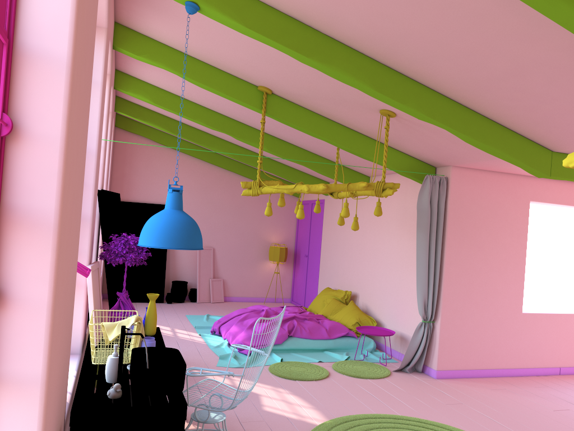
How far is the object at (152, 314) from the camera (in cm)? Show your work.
Opposite edges: (153, 293), (149, 336)
Actual span ≈ 40.6 cm
Span in pixels = √((153 − 149)² + (336 − 293)²) = 43 px
Focal length ≈ 500 px
Depth = focal length × actual span ÷ span in pixels = 500 × 40.6 ÷ 43 = 472.1 cm
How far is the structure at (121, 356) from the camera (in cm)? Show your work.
Opposite edges: (123, 325), (119, 383)
Actual span ≈ 38.4 cm
Span in pixels = √((123 − 119)² + (383 − 325)²) = 58 px
Depth = focal length × actual span ÷ span in pixels = 500 × 38.4 ÷ 58 = 331.0 cm
